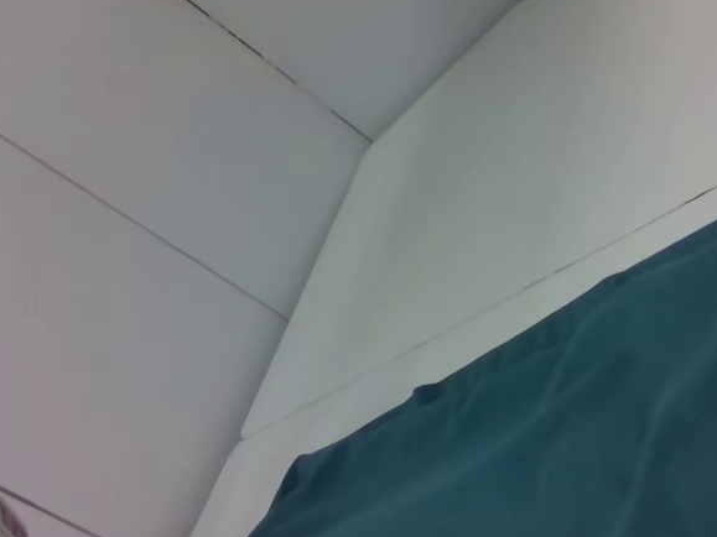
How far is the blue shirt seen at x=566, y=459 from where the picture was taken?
36.8 cm
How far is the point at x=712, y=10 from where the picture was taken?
55.7 cm
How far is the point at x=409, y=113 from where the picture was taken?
119.9 cm
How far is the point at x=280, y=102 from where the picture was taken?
120.1 cm
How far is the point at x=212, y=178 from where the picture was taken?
112.0 cm
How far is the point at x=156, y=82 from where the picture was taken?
110.4 cm
